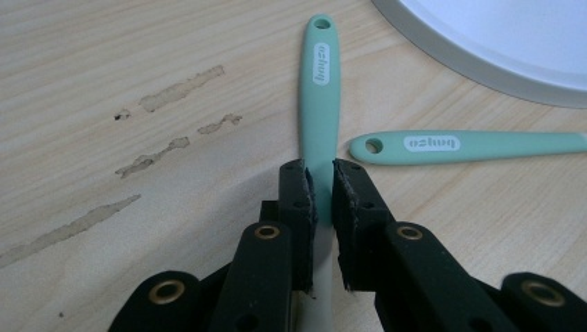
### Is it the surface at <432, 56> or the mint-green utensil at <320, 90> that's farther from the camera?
The surface at <432, 56>

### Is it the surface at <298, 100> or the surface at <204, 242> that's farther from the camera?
The surface at <298, 100>

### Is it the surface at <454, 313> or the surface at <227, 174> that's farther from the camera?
The surface at <227, 174>

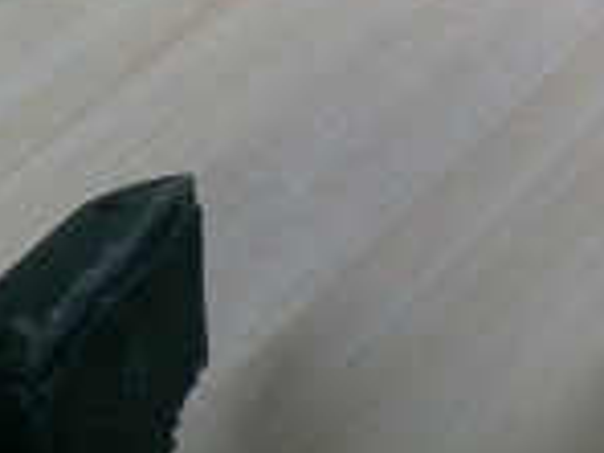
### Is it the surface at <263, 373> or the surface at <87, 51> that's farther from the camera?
The surface at <87, 51>

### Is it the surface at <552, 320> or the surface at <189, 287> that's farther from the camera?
The surface at <552, 320>

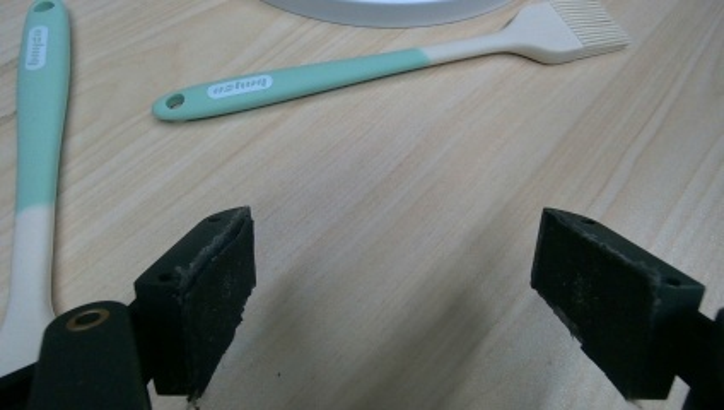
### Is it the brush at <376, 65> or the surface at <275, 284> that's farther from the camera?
The brush at <376, 65>

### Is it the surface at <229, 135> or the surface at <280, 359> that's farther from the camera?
The surface at <229, 135>

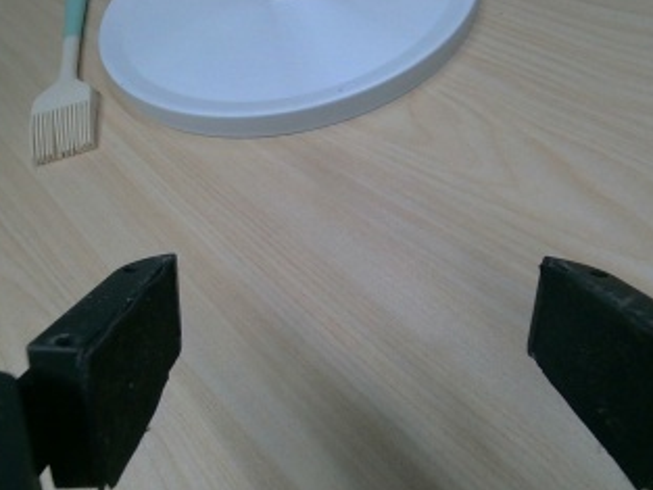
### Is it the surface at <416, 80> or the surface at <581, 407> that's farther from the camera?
The surface at <416, 80>

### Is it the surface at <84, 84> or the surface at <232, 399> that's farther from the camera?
The surface at <84, 84>

